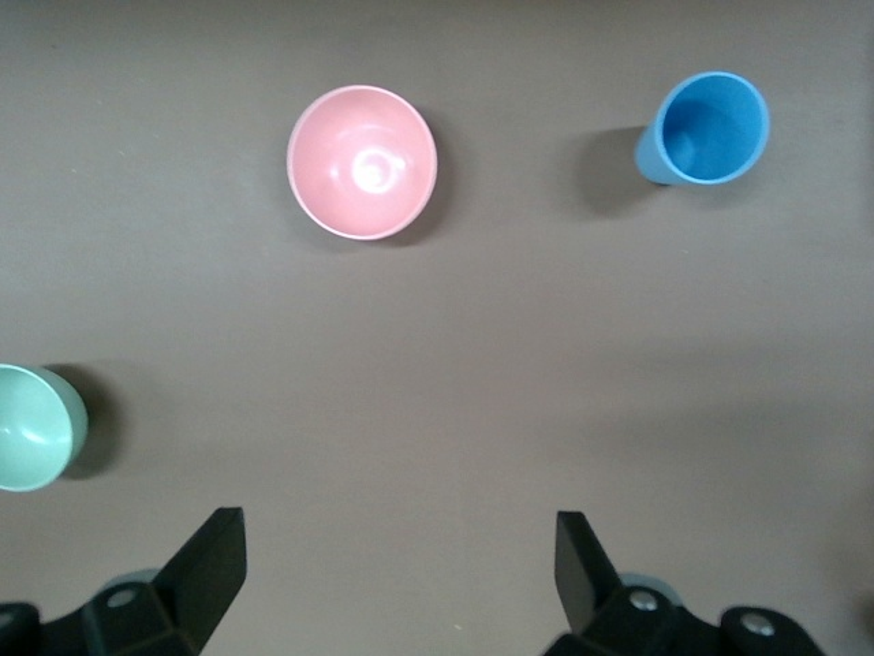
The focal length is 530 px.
Where does the pink bowl near <362, 153> sit, left or right, with respect to the gripper? Answer in a sentence.
Answer:
Compared with the jaws, the pink bowl near <362, 153> is off to the left.
The pink bowl near <362, 153>: still ahead of the fingertips after they advance 500 mm in the direction they face?
Answer:
No
To line the tool tip up with the pink bowl near <362, 153>, do you move up or down in the image? Answer in a sentence.
Answer:
From the wrist cam's viewpoint, getting the tool on the pink bowl near <362, 153> means going up.
